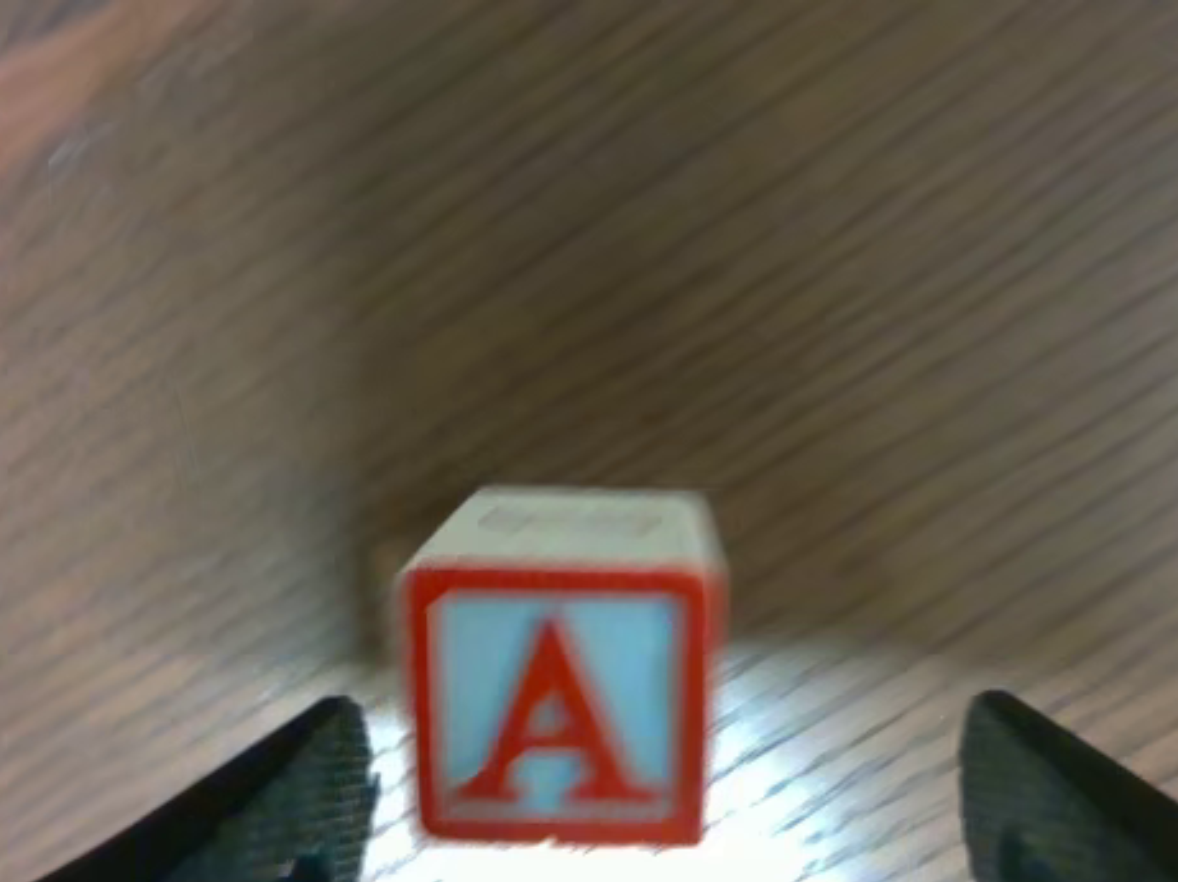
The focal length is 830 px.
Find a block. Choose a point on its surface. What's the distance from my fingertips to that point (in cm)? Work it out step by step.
Where the fingertips would meet: at (652, 760), depth ~ 9.5 cm
Block: at (563, 584), depth ~ 7.7 cm
Forward = object depth - fingertip depth = 7.7 - 9.5 = -1.8 cm
Right of the fingertips ~ -0.8 cm
Down from the fingertips ~ -2.3 cm
Straight-line distance = sqrt(forward**2 + right**2 + down**2) = sqrt((-1.8)**2 + (-0.8)**2 + (-2.3)**2) = 3.0 cm
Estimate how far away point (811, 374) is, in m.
0.10
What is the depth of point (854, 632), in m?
0.11
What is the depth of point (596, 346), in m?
0.10
